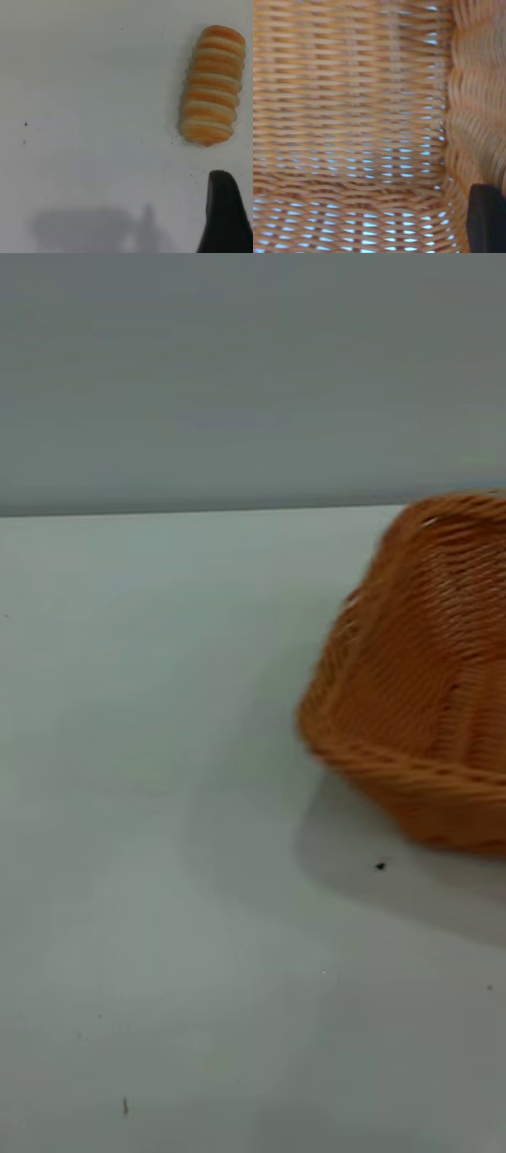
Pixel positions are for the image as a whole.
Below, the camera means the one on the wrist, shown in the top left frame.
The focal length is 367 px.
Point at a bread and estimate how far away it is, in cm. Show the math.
Location: (212, 84)
Opposite edges: (202, 145), (223, 26)
Span in the image = √((223 - 202)² + (145 - 26)²) = 121 px
Physical span ≈ 14.7 cm
Distance = focal length × physical span / span in the image = 367 × 14.7 / 121 = 44.6 cm
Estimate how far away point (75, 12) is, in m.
0.46
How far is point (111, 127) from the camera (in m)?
0.43
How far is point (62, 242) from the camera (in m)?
0.39
